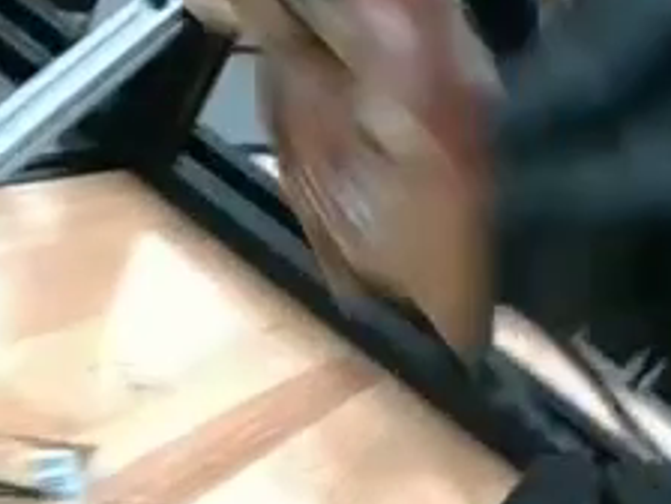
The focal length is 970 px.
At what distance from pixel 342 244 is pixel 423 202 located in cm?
1.7

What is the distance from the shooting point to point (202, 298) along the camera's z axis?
47.1 cm

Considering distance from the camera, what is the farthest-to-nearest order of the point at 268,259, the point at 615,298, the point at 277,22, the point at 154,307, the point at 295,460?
the point at 268,259 → the point at 154,307 → the point at 295,460 → the point at 615,298 → the point at 277,22

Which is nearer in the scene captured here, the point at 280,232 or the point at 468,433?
the point at 468,433

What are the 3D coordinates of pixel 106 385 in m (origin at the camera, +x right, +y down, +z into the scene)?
(-0.085, 0.051, 0.384)

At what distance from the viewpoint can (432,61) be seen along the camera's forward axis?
0.13m

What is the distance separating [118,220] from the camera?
494 mm

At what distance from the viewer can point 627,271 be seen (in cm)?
16.1

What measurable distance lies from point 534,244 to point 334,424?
28.4 cm

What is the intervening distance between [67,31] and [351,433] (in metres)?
0.32

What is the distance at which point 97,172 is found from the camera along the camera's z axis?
20.68 inches

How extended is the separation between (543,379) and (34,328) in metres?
0.27

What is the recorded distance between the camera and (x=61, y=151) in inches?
20.50

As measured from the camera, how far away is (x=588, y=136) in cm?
16.2

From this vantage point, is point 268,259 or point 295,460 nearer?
point 295,460

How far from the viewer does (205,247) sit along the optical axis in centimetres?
51.2

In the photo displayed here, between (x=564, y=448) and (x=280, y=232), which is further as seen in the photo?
(x=280, y=232)

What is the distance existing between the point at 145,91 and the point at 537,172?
0.39 metres

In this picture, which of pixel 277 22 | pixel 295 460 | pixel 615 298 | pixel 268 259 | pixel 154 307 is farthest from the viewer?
pixel 268 259

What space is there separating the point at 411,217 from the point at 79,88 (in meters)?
0.38

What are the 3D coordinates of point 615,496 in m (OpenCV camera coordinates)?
(0.026, 0.023, 0.086)

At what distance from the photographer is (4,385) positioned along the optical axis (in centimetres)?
35.9

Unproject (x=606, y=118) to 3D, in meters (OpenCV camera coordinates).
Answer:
(0.047, -0.023, 0.164)
